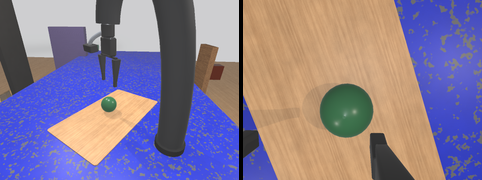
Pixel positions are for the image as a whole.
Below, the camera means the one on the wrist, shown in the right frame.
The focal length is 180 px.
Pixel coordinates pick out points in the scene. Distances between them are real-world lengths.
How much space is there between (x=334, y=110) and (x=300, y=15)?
0.470 ft

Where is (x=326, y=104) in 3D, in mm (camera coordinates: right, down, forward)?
(-41, 17, 201)

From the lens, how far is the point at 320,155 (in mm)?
267

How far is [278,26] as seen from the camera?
0.803ft

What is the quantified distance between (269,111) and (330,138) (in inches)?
3.82

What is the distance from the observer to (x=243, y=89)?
25.6cm

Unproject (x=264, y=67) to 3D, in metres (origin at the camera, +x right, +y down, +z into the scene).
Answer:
(-0.139, -0.032, 0.252)

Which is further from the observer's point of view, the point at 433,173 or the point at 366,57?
the point at 433,173

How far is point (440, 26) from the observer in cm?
24.7

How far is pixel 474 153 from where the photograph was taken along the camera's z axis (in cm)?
26.9

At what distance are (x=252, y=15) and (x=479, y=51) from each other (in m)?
0.32

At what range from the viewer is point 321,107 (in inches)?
8.21

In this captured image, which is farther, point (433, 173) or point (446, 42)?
point (433, 173)

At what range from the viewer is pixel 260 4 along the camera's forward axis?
24.2cm

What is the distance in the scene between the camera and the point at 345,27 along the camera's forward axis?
0.804ft

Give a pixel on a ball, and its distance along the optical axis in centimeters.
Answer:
(346, 110), 19.2 centimeters

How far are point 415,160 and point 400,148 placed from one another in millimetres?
29
